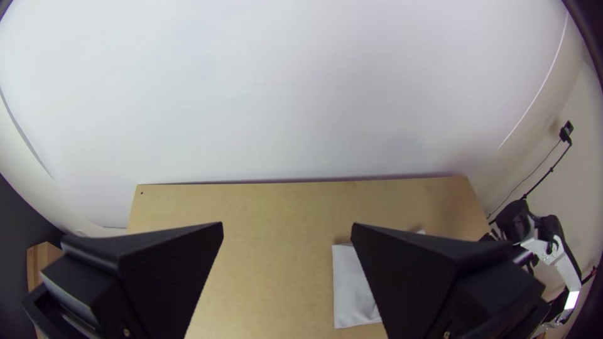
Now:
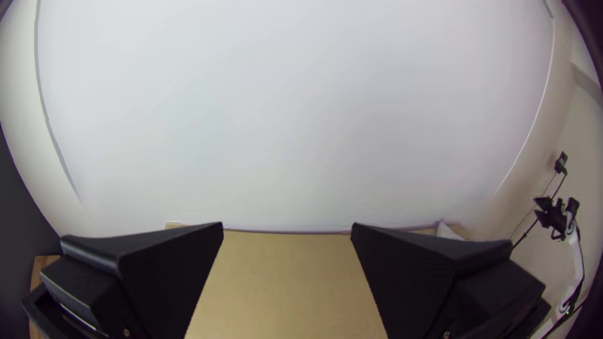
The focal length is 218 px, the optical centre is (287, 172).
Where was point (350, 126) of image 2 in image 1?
[347, 49]
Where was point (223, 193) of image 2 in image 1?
[193, 141]
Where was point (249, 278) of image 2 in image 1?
[231, 241]
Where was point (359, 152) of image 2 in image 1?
[359, 83]
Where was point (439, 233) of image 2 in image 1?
[443, 183]
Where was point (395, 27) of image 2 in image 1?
out of view
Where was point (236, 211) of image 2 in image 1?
[211, 162]
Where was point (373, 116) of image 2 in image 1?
[377, 38]
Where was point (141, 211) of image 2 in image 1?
[110, 176]
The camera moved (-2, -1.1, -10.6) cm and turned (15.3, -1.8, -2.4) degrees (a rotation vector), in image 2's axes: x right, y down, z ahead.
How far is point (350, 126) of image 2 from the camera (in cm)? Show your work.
Same point in image 1: (347, 49)
Lens distortion: too large to triangulate
Depth ≈ 44.7 cm
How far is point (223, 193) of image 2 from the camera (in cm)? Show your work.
Same point in image 1: (193, 141)
Lens distortion: too large to triangulate
Depth ≈ 53.1 cm
